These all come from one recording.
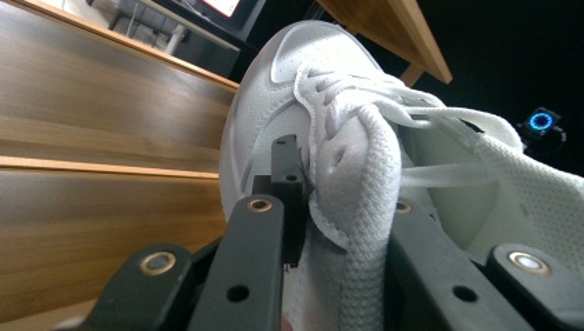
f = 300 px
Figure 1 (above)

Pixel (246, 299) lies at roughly five centimetres from the camera.
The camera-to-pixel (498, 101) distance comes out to one hundred four centimetres.
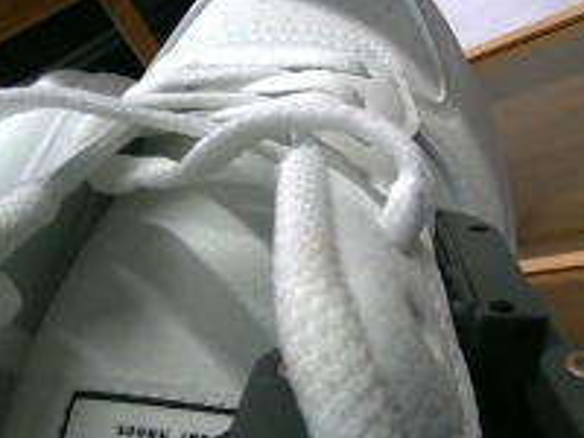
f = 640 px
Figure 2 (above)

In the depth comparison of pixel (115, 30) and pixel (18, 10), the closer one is pixel (18, 10).
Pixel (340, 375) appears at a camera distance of six centimetres.
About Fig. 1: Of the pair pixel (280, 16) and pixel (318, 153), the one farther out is pixel (280, 16).
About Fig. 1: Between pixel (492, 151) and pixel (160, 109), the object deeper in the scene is pixel (160, 109).
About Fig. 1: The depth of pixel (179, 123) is twenty-five centimetres.
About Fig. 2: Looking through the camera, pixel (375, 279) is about seven centimetres away.
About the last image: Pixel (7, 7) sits thirty-six centimetres from the camera.
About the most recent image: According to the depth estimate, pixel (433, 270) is nine centimetres from the camera.
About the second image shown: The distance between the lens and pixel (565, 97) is twenty-eight centimetres.
